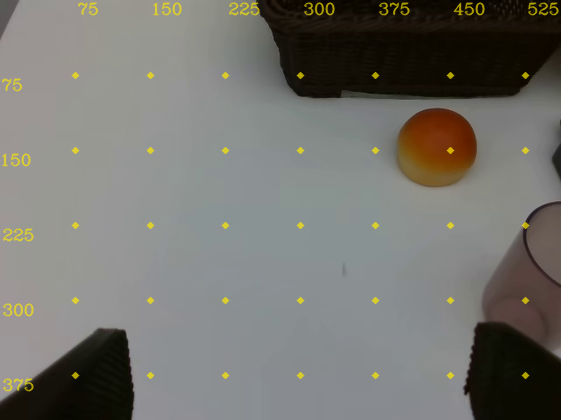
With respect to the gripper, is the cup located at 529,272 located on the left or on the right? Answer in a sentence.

To grasp the cup located at 529,272, the jaws have to slide right.

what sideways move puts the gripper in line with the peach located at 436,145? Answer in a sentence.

Measured sideways from the fingers, the position of the peach located at 436,145 is 12.4 centimeters right.

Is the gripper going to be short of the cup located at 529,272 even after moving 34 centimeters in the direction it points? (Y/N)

N.

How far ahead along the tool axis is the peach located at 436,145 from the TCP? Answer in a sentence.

Only counting the approach direction, the peach located at 436,145 is forward of the fingertip plane by 32.4 centimeters.

